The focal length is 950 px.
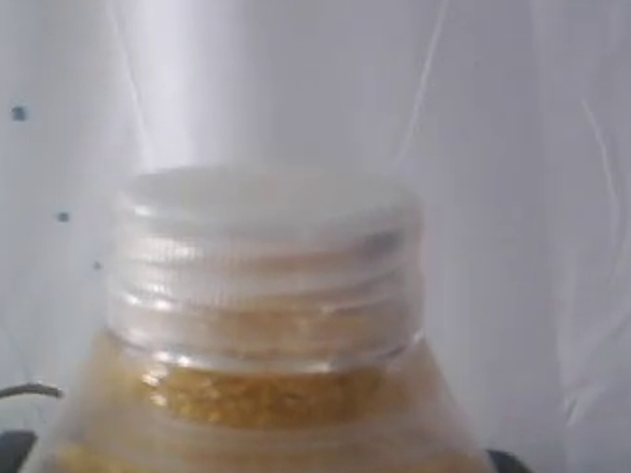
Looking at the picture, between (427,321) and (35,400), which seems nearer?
(427,321)

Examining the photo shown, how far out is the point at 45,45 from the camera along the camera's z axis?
0.575 meters

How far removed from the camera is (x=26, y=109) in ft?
1.979

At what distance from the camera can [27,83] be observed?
592 millimetres

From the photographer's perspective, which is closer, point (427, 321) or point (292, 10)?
point (292, 10)

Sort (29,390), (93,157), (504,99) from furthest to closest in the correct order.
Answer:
(29,390) → (93,157) → (504,99)

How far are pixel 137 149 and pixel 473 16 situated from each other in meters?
0.225

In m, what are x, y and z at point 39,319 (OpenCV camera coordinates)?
(-0.206, 0.062, 0.700)

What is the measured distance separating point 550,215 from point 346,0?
0.169 m

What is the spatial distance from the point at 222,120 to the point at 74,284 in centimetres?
18.7

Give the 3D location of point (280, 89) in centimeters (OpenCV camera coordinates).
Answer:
(-2.0, -8.5, 55.1)

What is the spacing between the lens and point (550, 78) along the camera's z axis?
0.513 m

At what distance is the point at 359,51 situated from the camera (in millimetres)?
527

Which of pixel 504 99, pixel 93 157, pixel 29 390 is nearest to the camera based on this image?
pixel 504 99

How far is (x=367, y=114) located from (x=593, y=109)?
120 mm

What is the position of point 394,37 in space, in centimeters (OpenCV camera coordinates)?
(4.2, -10.7, 51.9)

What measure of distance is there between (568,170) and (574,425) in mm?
188

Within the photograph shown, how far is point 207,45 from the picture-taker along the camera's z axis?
54.8 centimetres

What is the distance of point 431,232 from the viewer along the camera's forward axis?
0.578 metres

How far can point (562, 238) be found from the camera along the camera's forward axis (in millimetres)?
561

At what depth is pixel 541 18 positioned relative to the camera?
49.8 centimetres

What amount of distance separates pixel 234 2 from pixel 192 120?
82 mm

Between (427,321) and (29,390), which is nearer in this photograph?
(427,321)
